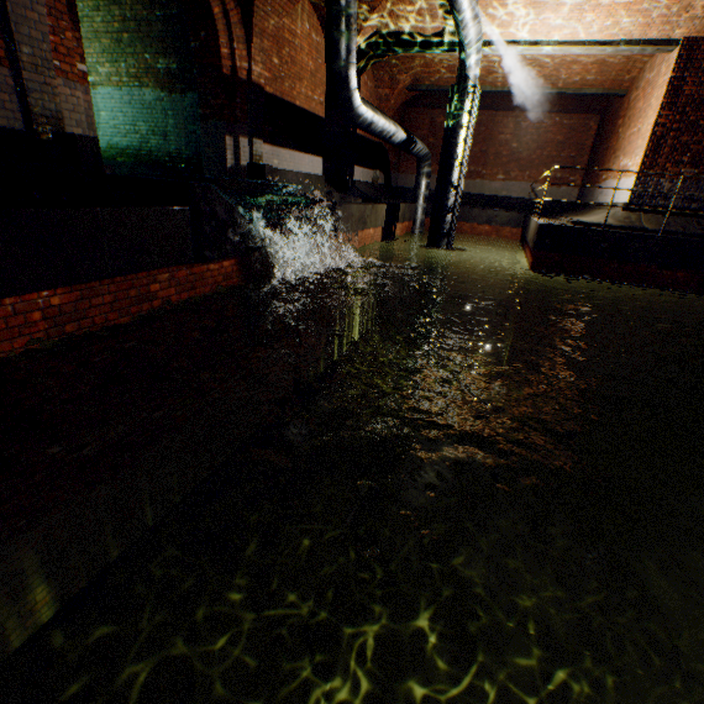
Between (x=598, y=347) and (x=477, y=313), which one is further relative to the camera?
(x=477, y=313)

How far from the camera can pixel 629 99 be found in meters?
13.8

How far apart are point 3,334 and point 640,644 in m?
8.59

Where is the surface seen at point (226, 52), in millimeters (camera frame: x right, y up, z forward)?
(-2558, 6139, 8491)

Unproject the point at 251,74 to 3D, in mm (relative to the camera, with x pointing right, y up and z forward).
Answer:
(-2183, 6052, 9011)

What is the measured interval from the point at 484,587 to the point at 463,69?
1306cm

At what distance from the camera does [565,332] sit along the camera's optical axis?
35.6ft

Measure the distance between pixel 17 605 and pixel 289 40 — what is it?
40.9 ft

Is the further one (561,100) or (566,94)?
(561,100)

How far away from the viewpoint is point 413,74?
51.9 feet

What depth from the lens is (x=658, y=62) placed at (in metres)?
11.4

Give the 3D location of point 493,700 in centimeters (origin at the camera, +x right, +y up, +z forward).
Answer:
(180, -443, 477)

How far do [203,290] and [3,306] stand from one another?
2.51 metres

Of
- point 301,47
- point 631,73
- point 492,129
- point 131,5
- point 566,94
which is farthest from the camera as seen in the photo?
point 492,129

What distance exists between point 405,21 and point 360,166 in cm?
585

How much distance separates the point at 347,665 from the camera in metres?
5.01

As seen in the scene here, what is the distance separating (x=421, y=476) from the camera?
871 centimetres

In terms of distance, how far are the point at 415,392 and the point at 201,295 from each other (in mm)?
7767

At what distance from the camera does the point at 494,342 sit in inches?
590

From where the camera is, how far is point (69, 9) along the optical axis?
566 centimetres

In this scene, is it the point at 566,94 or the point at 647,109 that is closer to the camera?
the point at 647,109

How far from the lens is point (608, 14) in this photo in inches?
378

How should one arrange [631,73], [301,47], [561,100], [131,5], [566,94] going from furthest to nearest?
[561,100]
[566,94]
[631,73]
[301,47]
[131,5]
